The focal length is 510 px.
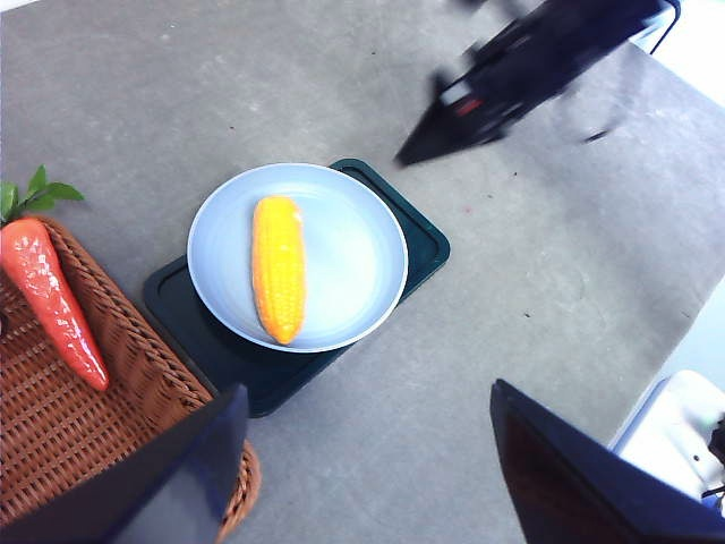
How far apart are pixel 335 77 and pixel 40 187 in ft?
1.216

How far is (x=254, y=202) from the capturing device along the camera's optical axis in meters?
0.512

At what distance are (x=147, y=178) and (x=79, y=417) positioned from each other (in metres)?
0.244

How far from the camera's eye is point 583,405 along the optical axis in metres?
0.482

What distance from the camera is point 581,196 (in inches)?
24.39

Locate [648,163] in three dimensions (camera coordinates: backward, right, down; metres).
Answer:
(-0.672, 0.360, -0.141)

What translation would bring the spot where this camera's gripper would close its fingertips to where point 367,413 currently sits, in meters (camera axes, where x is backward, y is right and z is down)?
(-0.318, -0.004, 0.091)

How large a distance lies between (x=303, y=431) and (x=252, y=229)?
199mm

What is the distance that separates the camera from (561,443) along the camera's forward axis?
0.089 metres

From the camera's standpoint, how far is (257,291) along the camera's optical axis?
1.472 ft

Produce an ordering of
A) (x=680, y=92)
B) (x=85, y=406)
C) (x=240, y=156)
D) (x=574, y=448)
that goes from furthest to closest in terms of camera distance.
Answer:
(x=680, y=92), (x=240, y=156), (x=85, y=406), (x=574, y=448)

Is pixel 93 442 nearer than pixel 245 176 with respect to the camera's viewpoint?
Yes

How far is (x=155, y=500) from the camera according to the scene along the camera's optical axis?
0.264 feet

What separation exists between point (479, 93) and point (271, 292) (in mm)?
237

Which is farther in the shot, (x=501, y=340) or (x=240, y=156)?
(x=240, y=156)

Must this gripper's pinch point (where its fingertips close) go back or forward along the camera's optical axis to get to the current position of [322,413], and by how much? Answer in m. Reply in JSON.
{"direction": "forward", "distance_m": 0.311}

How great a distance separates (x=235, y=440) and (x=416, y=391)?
360mm

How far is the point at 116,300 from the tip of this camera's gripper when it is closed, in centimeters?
32.6

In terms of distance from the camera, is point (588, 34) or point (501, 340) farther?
point (501, 340)

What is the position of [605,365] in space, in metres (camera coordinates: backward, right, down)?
(-0.508, 0.230, 0.091)

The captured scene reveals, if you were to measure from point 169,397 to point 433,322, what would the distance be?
0.802ft

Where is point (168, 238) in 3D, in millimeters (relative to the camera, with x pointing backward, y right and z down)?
(-491, -193, -32)

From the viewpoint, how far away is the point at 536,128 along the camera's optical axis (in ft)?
2.181

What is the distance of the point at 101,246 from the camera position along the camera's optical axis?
0.473 meters

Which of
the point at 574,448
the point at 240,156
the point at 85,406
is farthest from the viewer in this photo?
the point at 240,156

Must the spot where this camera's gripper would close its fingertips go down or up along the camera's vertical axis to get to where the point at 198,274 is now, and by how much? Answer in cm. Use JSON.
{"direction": "up", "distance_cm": 2.8}

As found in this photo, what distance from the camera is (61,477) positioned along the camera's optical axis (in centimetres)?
36.4
